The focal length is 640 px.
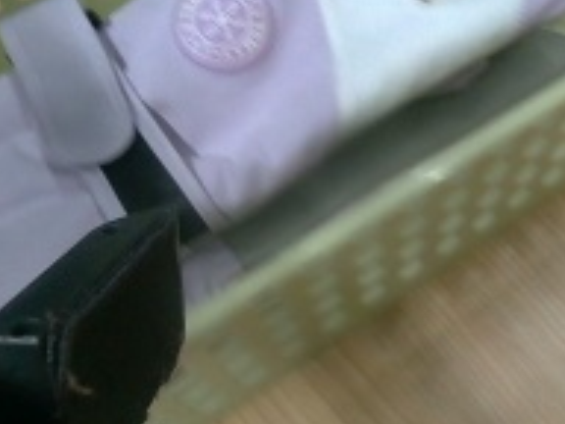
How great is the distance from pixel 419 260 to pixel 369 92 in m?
0.056

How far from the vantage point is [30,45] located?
0.201m

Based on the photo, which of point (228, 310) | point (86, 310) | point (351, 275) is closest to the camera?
point (86, 310)

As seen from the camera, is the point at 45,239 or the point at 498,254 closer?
the point at 45,239

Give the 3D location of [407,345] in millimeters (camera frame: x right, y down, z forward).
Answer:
(43, 45, 212)

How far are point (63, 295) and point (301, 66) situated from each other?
0.451 feet

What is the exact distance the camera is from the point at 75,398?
0.068 metres

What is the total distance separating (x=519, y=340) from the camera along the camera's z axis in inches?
8.09

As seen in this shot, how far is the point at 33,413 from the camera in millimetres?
66

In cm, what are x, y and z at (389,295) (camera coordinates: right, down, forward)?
(3.6, 2.8, 21.1)

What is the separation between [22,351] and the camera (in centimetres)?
6.5

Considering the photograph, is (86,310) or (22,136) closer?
(86,310)

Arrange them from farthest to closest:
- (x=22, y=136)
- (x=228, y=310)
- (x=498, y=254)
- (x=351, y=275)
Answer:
(x=498, y=254), (x=22, y=136), (x=351, y=275), (x=228, y=310)

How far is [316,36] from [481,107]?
0.080 m

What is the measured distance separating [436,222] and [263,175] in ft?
0.170

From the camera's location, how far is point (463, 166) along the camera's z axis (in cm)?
15.1

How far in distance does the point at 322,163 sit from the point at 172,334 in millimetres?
156

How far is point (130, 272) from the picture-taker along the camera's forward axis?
3.13 inches

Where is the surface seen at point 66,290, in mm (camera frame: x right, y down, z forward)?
(-23, 9, 73)

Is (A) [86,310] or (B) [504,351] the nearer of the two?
(A) [86,310]

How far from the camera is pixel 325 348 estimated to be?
0.710 ft

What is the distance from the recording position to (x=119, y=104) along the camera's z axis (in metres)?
0.190
